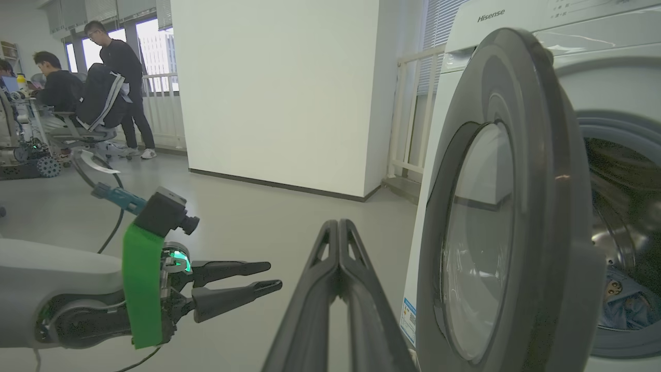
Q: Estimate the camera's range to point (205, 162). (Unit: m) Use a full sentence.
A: The camera sees point (205, 162) at a depth of 2.151 m.
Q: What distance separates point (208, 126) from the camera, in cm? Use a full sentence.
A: From the viewpoint of this photo, point (208, 126) is 204.4 cm away.
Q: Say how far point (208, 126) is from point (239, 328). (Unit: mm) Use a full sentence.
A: In the real scene, point (208, 126) and point (239, 328) are separated by 1746 mm, point to point.
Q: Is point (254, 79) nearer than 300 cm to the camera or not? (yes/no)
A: yes
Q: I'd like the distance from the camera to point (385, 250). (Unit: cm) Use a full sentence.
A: The distance between the lens and point (385, 250) is 114.3 cm.
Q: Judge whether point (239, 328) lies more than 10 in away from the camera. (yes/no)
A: yes
